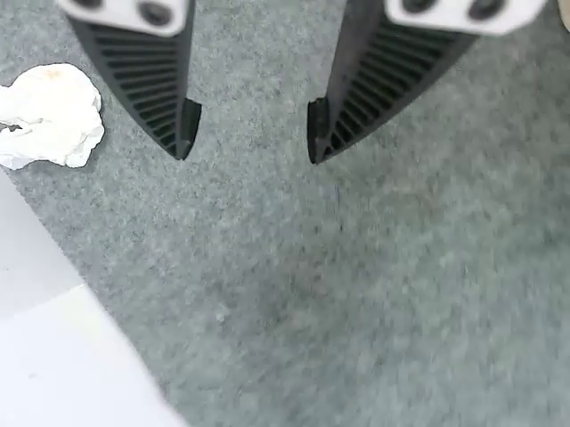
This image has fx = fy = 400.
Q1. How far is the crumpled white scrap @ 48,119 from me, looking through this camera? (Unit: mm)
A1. about 265 mm

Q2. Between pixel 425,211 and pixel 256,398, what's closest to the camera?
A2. pixel 425,211

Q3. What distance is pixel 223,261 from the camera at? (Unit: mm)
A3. about 267 mm

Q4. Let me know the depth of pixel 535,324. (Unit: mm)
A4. about 230 mm

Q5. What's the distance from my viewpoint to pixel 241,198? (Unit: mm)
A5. about 258 mm

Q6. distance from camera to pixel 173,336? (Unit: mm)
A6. about 283 mm

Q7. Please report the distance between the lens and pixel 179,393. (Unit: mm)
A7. about 288 mm

